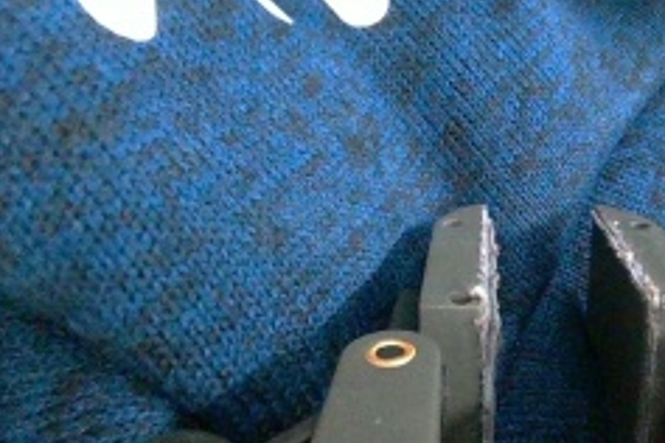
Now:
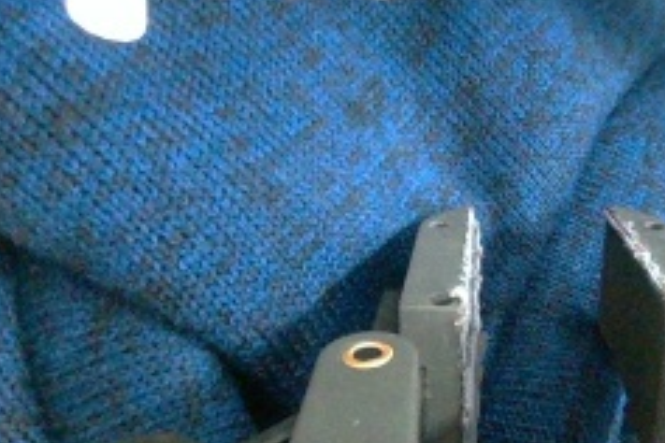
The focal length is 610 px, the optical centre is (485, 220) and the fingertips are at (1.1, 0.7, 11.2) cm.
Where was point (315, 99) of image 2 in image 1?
[316, 132]
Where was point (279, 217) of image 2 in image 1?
[285, 263]
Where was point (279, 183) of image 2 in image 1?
[284, 224]
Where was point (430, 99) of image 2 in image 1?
[420, 141]
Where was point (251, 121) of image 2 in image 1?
[256, 152]
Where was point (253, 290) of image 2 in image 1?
[257, 348]
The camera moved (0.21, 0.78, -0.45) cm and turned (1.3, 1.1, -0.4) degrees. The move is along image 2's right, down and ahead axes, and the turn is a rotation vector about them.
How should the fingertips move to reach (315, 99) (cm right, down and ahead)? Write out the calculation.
Match in image 1: (316, 132)
Lens distortion: small
Without the rotation = (316, 132) rotated by (-1.3, -1.1, 0.4) degrees = (304, 144)
Shift in y = 144 − 99 = 45 px
Pixels from centre = 144 − 220 = -76 px
Depth = (focal length × move down − pixels from centre × move ahead) ÷ shift = (610 × 0.78 − (-76) × (-0.45)) ÷ 45 = (475.8 − 34.2) ÷ 45 = 441.6 ÷ 45 = 9.8 cm
Right of the camera = (x − centre x) × depth ÷ focal length = (315 − 485) × 9.8 ÷ 610 = -2.7 cm
Down from the camera = (y − centre y) × depth ÷ focal length = (99 − 220) × 9.8 ÷ 610 = -1.9 cm
Offset = (right, down, depth) − fingertips = (-2.7, -1.9, 9.8) − (1.1, 0.7, 11.2) = (-3.8, -2.6, -1.4) cm
Is that point where the fingertips would close? no
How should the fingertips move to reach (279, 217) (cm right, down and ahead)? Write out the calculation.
Match in image 1: (285, 263)
Lens distortion: small
Without the rotation = (285, 263) rotated by (-1.3, -1.1, 0.4) degrees = (271, 276)
Shift in y = 276 − 217 = 59 px
Pixels from centre = 276 − 220 = 56 px
Depth = (focal length × move down − pixels from centre × move ahead) ÷ shift = (610 × 0.78 − 56 × (-0.45)) ÷ 59 = (475.8 − (-25.2)) ÷ 59 = 501 ÷ 59 = 8.5 cm
Right of the camera = (x − centre x) × depth ÷ focal length = (279 − 485) × 8.5 ÷ 610 = -2.9 cm
Down from the camera = (y − centre y) × depth ÷ focal length = (217 − 220) × 8.5 ÷ 610 = 0.0 cm
Offset = (right, down, depth) − fingertips = (-2.9, 0.0, 8.5) − (1.1, 0.7, 11.2) = (-4.0, -0.7, -2.7) cm
Is that point where the fingertips would close? maybe
